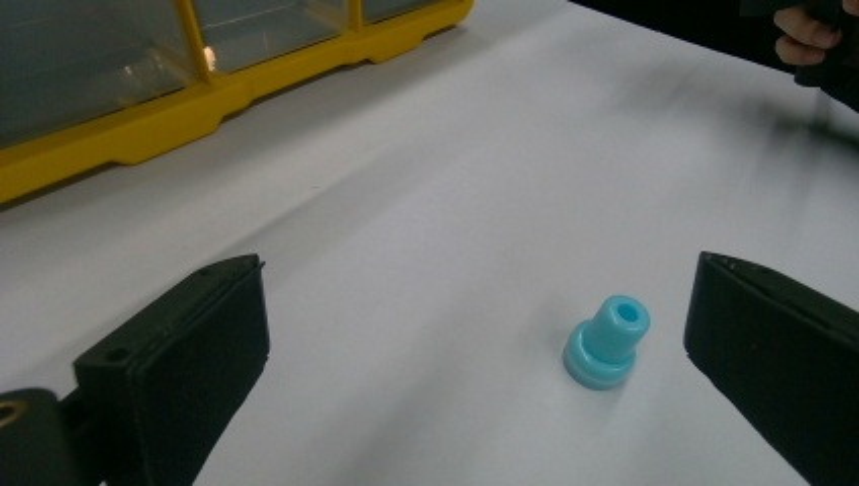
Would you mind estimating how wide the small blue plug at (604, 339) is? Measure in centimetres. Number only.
2.5

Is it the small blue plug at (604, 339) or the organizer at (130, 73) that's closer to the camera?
small blue plug

